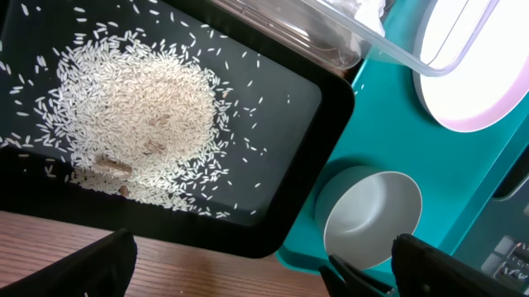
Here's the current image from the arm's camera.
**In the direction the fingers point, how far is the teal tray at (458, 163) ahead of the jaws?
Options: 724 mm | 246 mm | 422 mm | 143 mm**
246 mm

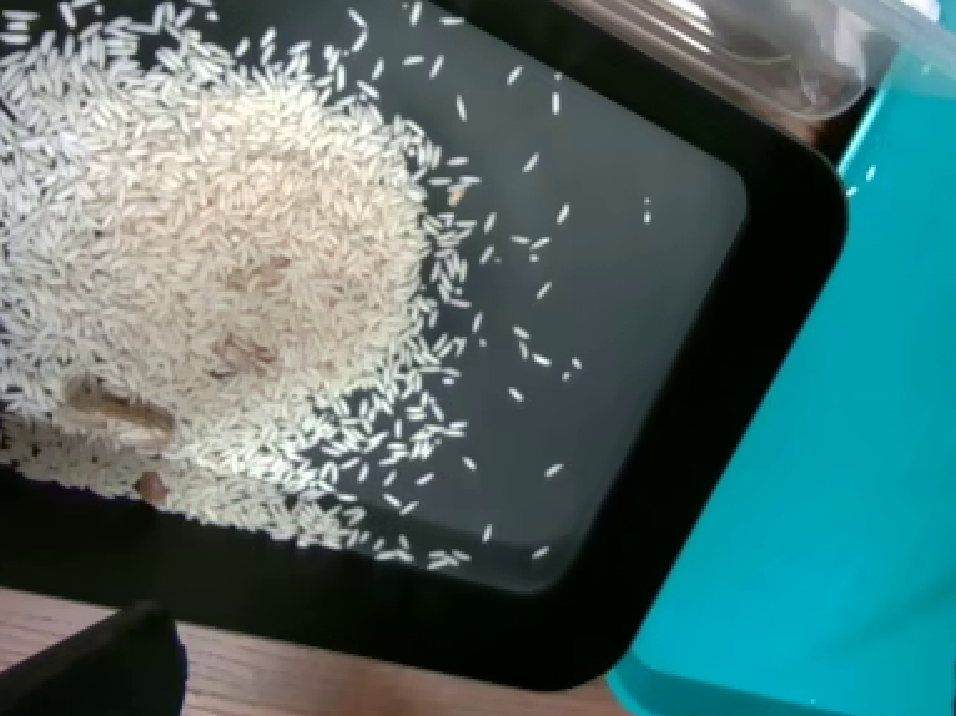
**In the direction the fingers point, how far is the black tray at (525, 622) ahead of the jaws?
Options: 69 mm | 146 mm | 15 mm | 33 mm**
146 mm

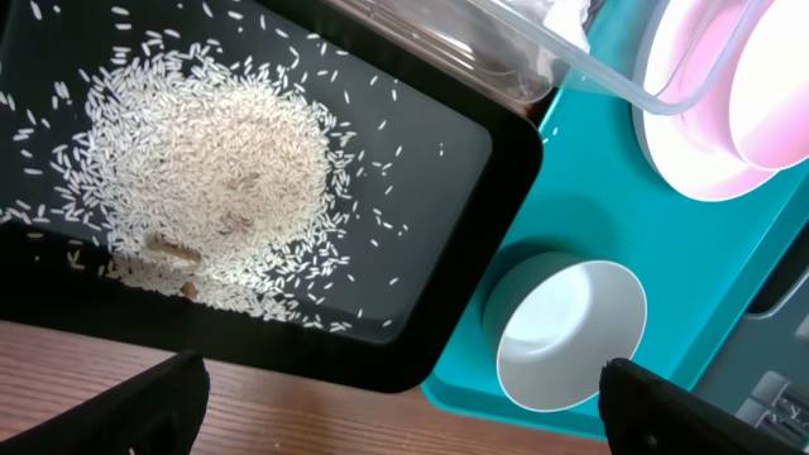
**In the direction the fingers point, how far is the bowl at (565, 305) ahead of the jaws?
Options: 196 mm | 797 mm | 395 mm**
196 mm

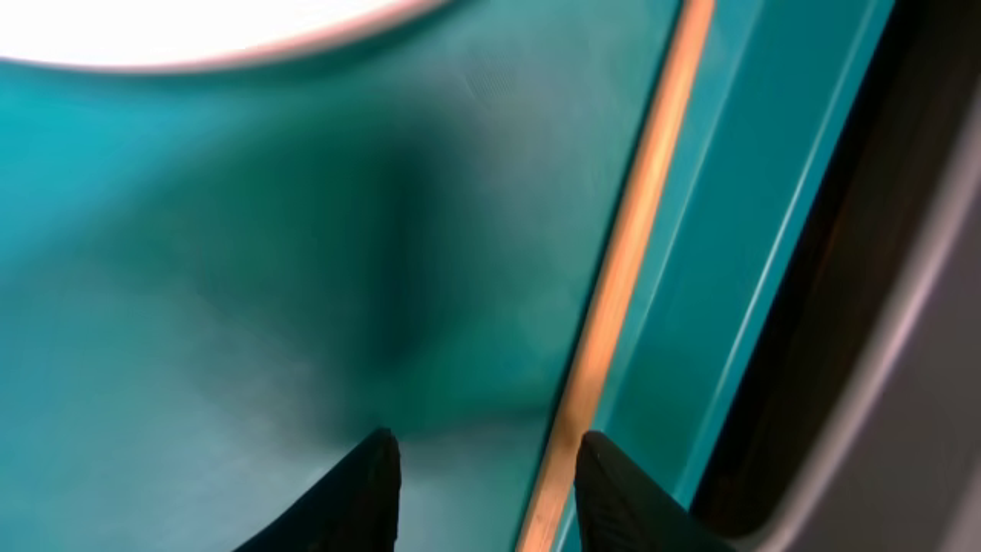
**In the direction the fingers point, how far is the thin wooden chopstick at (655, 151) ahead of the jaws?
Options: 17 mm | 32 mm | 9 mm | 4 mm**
32 mm

